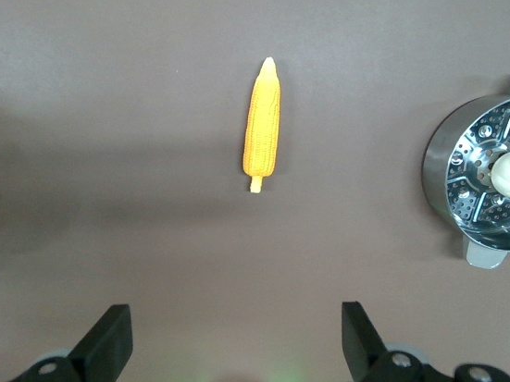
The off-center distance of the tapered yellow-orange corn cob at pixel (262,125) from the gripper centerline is 16 mm to the right.
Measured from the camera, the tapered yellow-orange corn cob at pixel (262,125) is 542 mm away.
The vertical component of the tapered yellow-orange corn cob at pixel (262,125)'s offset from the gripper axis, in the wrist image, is 93 mm up.
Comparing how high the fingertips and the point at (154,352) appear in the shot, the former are higher.
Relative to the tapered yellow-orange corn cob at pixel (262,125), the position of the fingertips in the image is lower.
